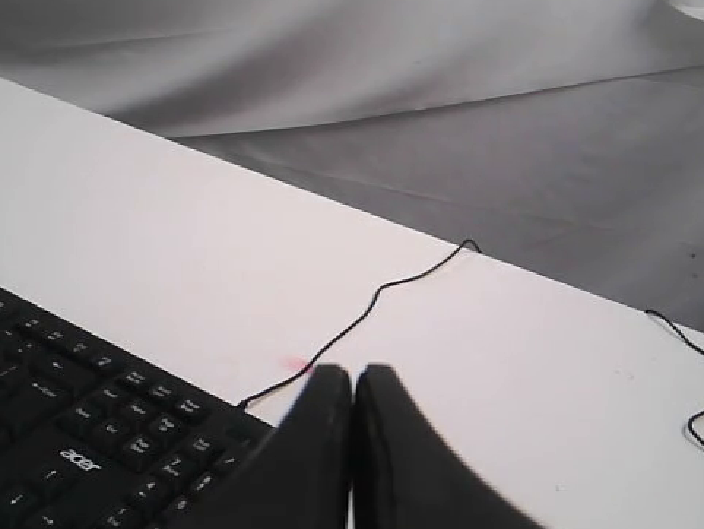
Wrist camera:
> Can you tell how far the keyboard @ (9, 399) is from the camera? Tell me briefly.
Looking through the camera, the keyboard @ (9, 399) is about 37.5 cm away.
> Looking at this photo, what's the depth of the spot at (523, 122)? Tell me briefly.
Seen from the camera, the spot at (523, 122) lies at a depth of 115.6 cm.
> From the camera, how far is the spot at (433, 297)? Tell me briefly.
The spot at (433, 297) sits 61.2 cm from the camera.
